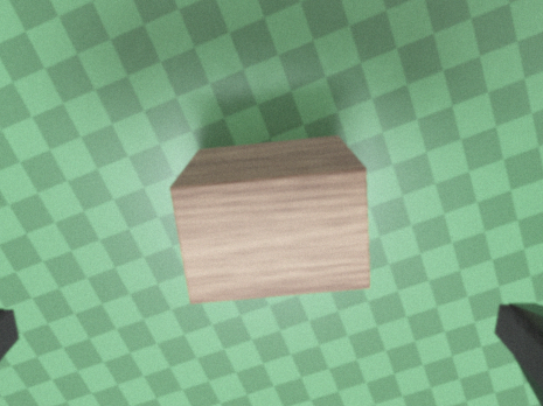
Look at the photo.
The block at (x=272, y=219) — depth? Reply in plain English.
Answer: The distance from the camera to the block at (x=272, y=219) comes out to 142 mm.
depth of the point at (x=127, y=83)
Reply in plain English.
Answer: The depth of the point at (x=127, y=83) is 189 mm.
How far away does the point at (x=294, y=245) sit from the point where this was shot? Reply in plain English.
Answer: Measured from the camera, the point at (x=294, y=245) is 145 mm away.
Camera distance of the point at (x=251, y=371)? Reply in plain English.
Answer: The range from the camera to the point at (x=251, y=371) is 232 mm.
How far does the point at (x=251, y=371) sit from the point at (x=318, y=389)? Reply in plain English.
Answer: The distance of the point at (x=318, y=389) from the point at (x=251, y=371) is about 36 mm.
